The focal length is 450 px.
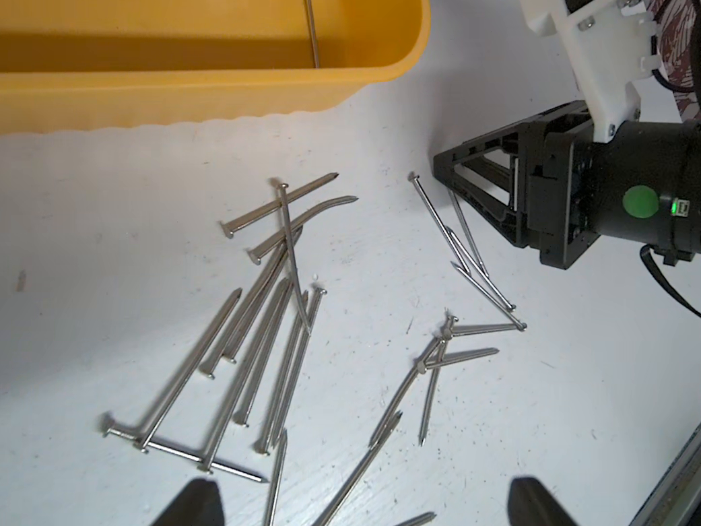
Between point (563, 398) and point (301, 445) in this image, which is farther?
point (563, 398)

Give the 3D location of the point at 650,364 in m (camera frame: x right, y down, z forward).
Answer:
(0.277, 0.087, 0.410)

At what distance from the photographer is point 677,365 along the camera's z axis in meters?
0.436

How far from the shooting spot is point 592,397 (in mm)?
356

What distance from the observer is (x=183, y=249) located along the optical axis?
0.693 ft

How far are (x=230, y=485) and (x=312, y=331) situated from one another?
7.4 cm

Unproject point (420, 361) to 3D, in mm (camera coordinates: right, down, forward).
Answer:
(42, 53, 267)

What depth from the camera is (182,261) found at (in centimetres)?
21.1

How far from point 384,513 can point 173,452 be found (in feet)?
0.378

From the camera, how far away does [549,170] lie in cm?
20.8

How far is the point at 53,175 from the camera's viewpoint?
18.9cm

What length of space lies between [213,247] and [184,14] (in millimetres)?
111

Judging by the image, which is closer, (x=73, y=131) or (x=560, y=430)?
(x=73, y=131)

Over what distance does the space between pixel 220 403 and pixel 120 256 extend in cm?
7.4

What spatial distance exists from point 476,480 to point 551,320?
130mm

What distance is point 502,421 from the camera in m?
0.300

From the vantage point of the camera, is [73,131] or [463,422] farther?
[463,422]

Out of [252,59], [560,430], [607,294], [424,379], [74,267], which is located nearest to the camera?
[74,267]

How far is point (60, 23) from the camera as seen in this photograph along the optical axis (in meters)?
0.196

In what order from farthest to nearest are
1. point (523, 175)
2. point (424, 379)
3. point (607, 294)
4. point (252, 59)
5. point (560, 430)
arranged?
point (607, 294) > point (560, 430) > point (424, 379) > point (252, 59) > point (523, 175)

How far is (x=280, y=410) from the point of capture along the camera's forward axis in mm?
223

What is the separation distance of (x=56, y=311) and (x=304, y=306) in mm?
106

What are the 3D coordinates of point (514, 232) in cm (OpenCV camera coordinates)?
(9.1, -1.6, 24.6)
